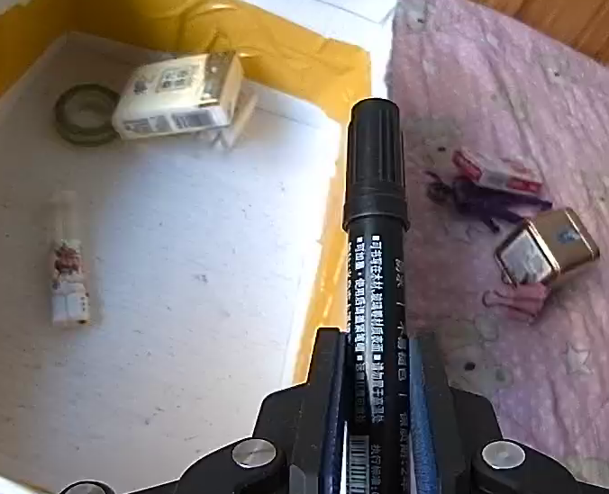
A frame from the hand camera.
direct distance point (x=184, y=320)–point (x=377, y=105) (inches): 8
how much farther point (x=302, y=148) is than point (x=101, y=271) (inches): 4
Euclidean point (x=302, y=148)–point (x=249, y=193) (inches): 2
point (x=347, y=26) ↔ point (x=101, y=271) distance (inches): 8
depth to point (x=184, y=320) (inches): 11
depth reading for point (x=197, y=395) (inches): 11
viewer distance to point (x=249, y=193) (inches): 14
